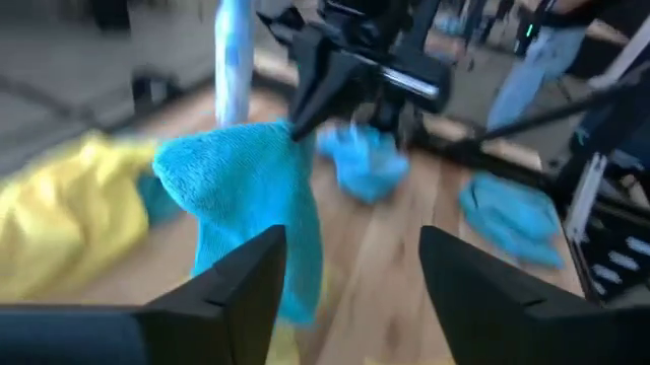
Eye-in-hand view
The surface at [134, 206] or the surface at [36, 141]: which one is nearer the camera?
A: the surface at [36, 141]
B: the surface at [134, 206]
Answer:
B
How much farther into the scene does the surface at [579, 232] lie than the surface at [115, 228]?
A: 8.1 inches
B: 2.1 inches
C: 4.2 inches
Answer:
A
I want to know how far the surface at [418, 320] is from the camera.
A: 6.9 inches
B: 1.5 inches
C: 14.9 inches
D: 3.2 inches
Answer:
C
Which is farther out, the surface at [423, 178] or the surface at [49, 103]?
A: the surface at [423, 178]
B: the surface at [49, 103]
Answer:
B
